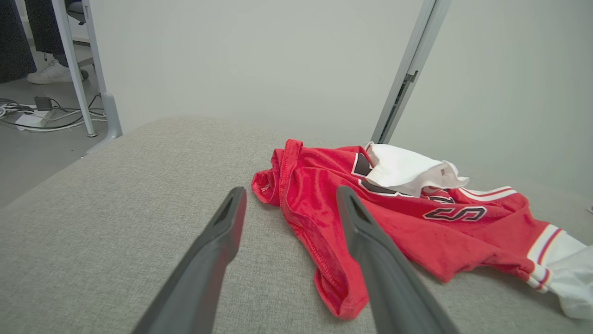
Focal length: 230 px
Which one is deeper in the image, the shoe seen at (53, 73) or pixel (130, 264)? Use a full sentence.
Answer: Given pixel (130, 264) and the shoe seen at (53, 73), the farther one from the lens is the shoe seen at (53, 73).
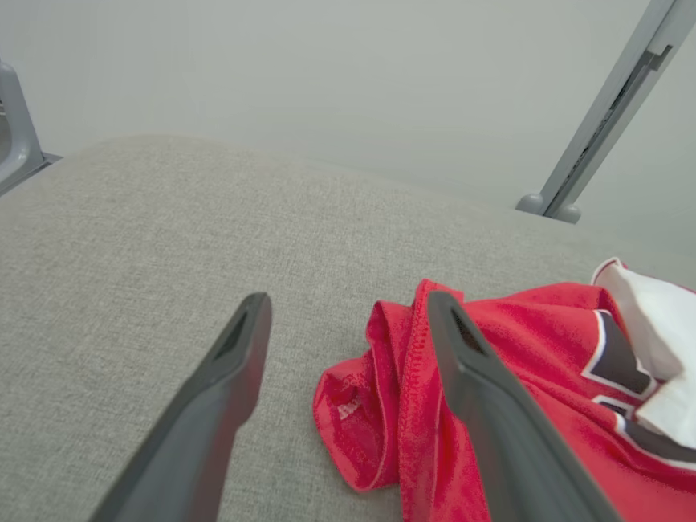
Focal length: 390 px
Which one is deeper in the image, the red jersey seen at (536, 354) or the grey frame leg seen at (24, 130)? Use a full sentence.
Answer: Given the grey frame leg seen at (24, 130) and the red jersey seen at (536, 354), the farther one from the lens is the grey frame leg.
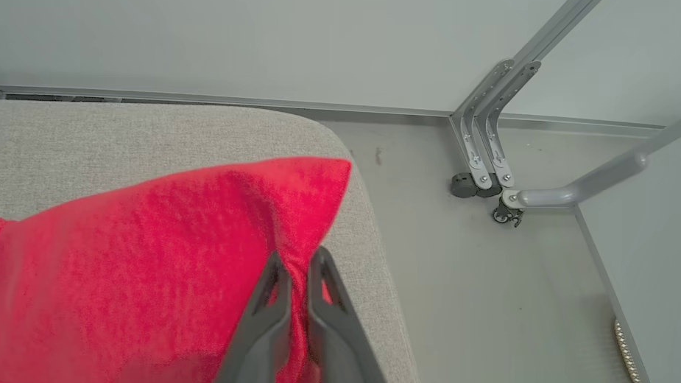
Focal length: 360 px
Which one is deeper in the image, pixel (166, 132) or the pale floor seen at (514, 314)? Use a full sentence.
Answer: Given the pale floor seen at (514, 314) and pixel (166, 132), the farther one from the lens is the pale floor seen at (514, 314).
